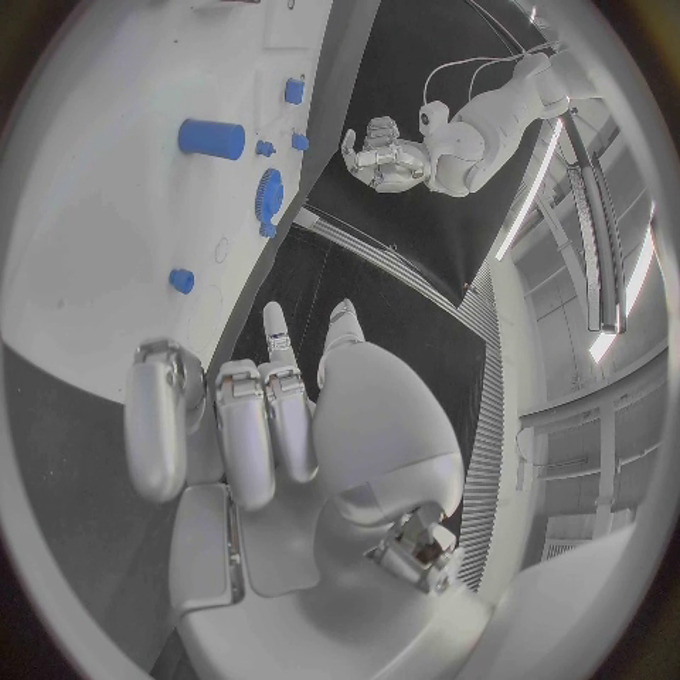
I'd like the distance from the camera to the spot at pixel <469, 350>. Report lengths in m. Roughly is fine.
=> 1.02 m.
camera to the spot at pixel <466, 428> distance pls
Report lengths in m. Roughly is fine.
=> 0.89 m.
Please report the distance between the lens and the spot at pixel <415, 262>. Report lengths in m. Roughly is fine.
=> 1.06 m.
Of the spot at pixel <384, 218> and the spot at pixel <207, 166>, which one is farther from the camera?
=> The spot at pixel <384, 218>.
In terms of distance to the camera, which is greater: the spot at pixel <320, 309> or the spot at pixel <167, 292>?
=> The spot at pixel <320, 309>.
